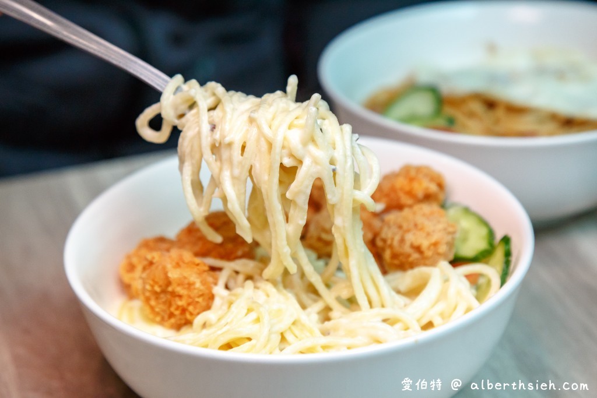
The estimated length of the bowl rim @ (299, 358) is 17.4 centimetres.
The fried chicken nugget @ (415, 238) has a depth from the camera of 45.0 centimetres.
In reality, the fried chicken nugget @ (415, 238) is 3.7 centimetres wide.
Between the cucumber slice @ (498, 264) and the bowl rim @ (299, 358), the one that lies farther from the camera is the cucumber slice.
